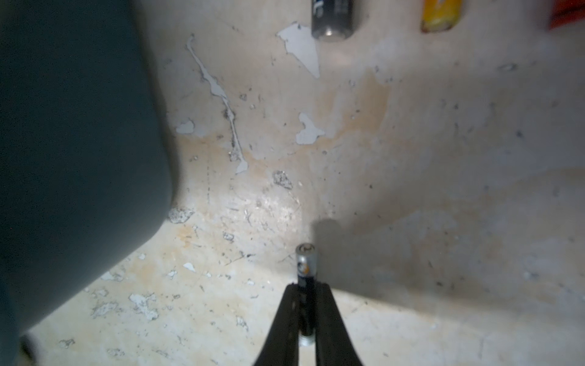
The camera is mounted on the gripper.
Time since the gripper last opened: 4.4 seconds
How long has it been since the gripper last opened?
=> 4.4 seconds
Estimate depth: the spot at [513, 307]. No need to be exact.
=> 0.08 m.
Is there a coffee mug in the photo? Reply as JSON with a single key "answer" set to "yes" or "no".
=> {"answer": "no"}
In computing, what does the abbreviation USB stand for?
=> Universal Serial Bus
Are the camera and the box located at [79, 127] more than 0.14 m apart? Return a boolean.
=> False
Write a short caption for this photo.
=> Gripper above a worn, scuffed surface
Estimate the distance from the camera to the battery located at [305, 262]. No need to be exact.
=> 0.08 m.
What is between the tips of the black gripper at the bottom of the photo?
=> A thin, dark cylinder that looks like a battery is between the gripper tips.
